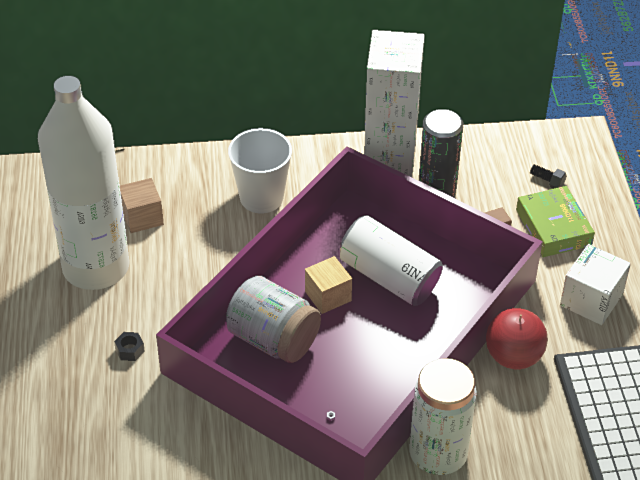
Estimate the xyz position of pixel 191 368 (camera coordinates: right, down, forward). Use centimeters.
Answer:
(-15.3, 15.3, 173.6)

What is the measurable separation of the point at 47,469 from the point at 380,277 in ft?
1.550

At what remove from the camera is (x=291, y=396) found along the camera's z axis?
176.5 centimetres

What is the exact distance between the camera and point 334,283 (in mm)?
1831

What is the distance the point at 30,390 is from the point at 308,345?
0.342 metres

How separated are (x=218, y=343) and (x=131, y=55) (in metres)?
0.683

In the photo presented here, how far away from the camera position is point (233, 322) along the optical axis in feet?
5.834

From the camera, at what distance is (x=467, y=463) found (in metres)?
1.705

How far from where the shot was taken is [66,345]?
1.820 meters

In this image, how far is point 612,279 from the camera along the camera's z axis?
182.0 cm

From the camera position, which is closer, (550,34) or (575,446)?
(575,446)

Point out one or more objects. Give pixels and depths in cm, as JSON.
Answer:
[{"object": "nut", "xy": [128, 340], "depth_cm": 181.6}, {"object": "box", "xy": [393, 98], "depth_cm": 189.4}]

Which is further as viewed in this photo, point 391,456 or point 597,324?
point 597,324

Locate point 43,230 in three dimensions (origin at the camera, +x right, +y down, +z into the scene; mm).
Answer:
(-370, -13, 1953)

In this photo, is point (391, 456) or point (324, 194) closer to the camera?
point (391, 456)

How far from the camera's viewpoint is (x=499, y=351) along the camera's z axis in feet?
5.784

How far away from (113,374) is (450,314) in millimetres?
429

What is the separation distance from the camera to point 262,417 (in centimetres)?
170.5
